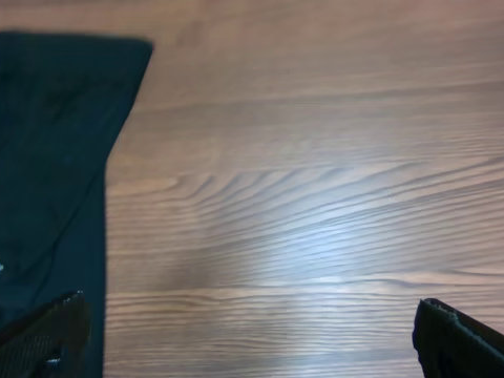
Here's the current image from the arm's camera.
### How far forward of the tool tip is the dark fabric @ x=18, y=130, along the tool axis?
about 0.303 m

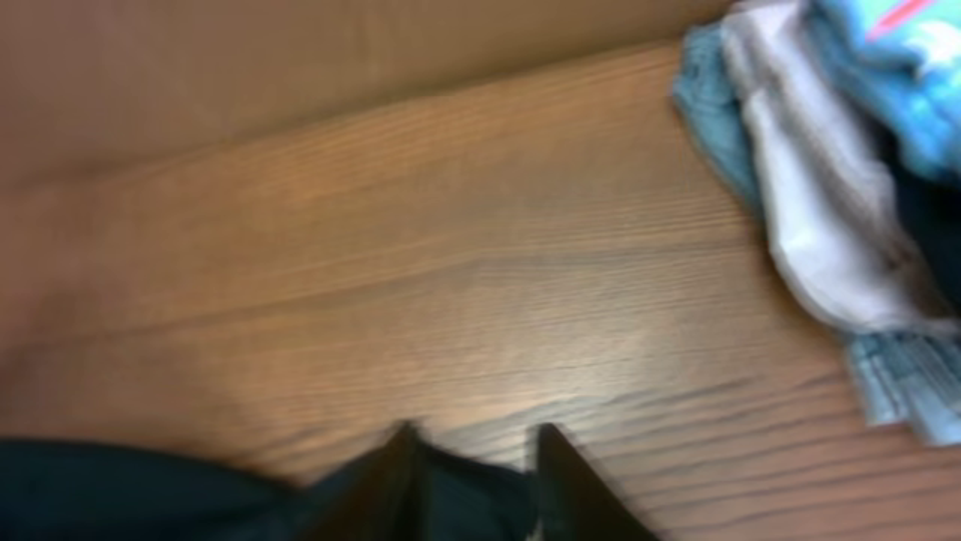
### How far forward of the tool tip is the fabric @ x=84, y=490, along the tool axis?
about 0.161 m

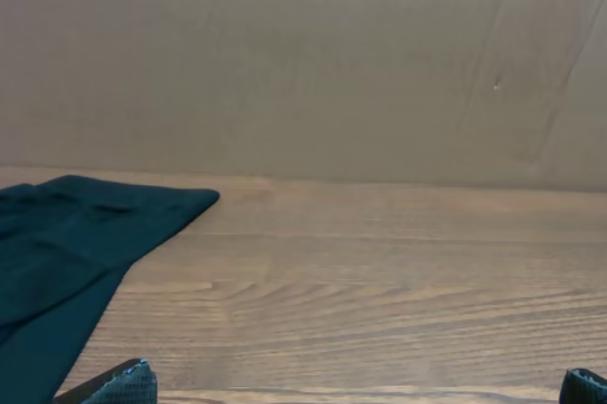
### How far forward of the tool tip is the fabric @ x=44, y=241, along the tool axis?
about 0.282 m

